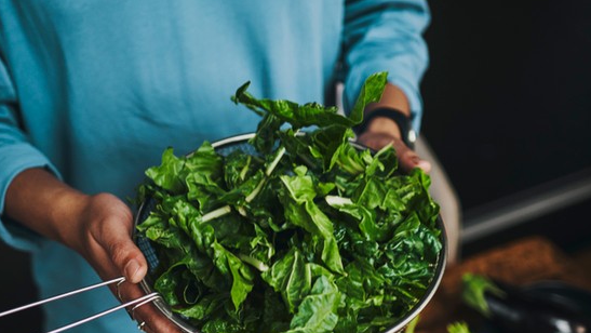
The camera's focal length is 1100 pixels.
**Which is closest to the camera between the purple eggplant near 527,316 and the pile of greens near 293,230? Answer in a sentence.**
The nearer one is the pile of greens.

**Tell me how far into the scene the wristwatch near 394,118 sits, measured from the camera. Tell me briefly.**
Approximately 108.9 cm.

